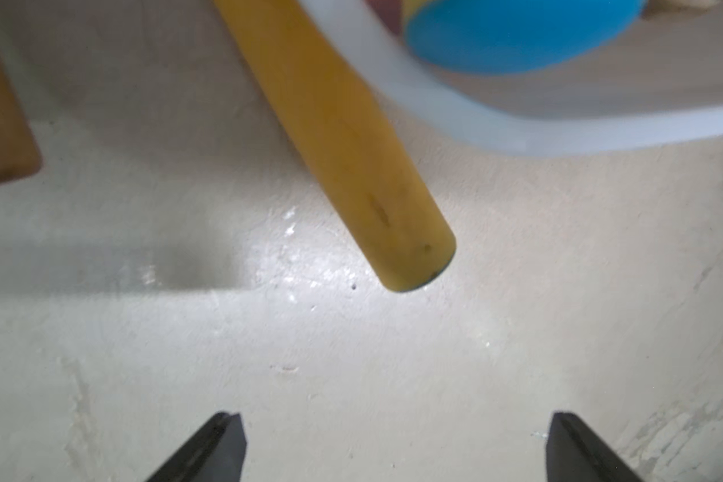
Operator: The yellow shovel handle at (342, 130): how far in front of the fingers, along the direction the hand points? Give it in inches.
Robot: Only counting the approach direction, the yellow shovel handle at (342, 130) is forward of the fingertip plane by 1.0 in.
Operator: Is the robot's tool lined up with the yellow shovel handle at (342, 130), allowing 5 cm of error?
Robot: nope
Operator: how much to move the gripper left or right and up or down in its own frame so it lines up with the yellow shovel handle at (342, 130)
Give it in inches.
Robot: To center the yellow shovel handle at (342, 130) on the tool axis, the gripper moves 0.5 in left and 2.5 in up.
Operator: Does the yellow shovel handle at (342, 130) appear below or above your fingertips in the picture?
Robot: In the picture, the yellow shovel handle at (342, 130) is above the fingertips.
